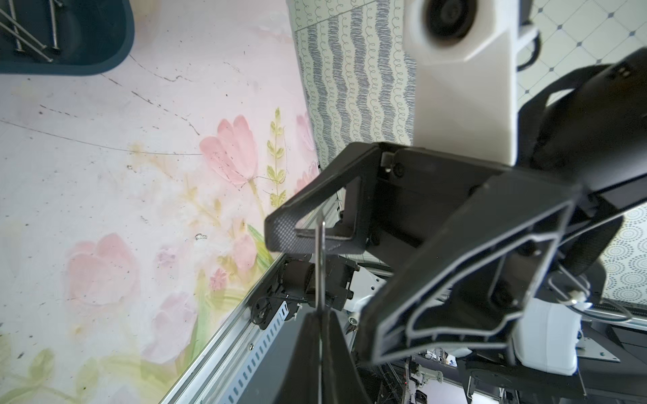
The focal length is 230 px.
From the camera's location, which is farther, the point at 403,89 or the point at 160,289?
the point at 403,89

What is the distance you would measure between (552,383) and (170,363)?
0.461 meters

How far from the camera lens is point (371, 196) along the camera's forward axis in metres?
0.137

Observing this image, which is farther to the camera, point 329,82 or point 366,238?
point 329,82

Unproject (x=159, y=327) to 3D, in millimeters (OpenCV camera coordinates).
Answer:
(-188, 144, 267)

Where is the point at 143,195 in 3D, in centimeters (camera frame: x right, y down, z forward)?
(-19.3, -0.1, 24.9)

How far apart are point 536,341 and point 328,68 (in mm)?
587

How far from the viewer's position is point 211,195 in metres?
0.324

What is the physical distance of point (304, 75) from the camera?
601 millimetres

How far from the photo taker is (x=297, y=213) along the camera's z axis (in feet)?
0.339

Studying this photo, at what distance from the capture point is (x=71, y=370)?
0.666 ft

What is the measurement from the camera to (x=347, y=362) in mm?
68

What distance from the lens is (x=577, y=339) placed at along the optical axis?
224 mm

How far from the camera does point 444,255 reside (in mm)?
68

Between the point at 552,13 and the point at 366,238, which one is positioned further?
the point at 552,13

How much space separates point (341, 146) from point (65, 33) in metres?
0.532

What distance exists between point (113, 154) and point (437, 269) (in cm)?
29.2
